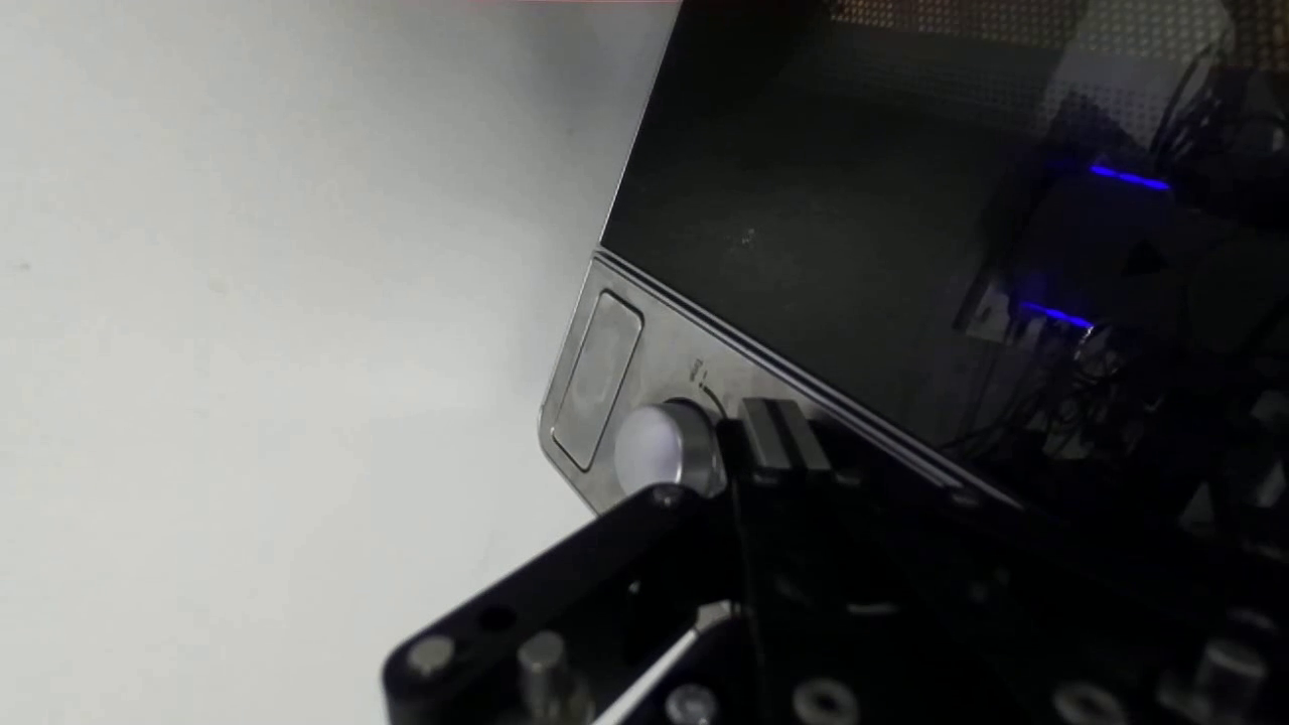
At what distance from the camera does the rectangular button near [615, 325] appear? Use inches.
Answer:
9.1 in.
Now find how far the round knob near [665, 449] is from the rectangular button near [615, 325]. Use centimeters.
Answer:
5.6 cm.
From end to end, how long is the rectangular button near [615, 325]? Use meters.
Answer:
0.058 m.
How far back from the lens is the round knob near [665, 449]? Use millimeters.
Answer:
192 mm.
